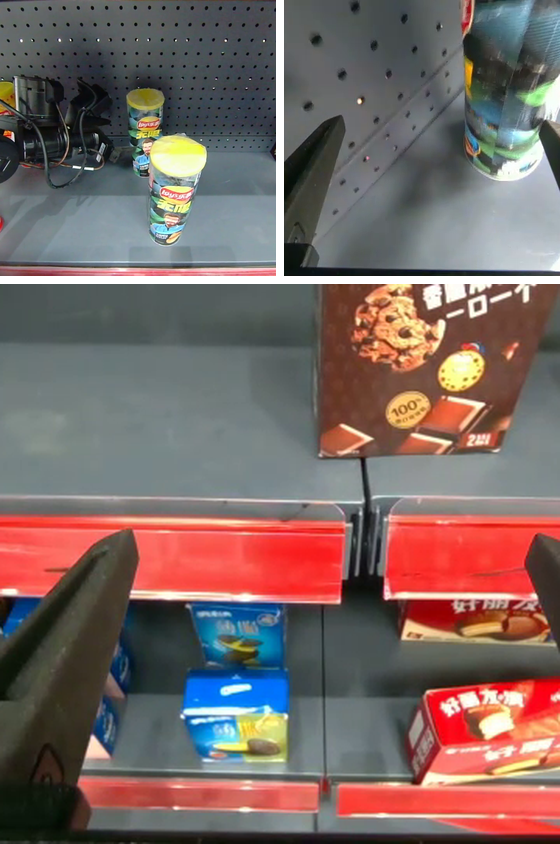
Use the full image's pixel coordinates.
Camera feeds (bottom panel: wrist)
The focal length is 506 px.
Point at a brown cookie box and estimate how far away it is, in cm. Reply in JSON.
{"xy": [436, 362], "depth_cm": 22.4}
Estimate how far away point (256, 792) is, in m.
0.582
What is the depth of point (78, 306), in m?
0.351
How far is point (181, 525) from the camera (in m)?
0.237
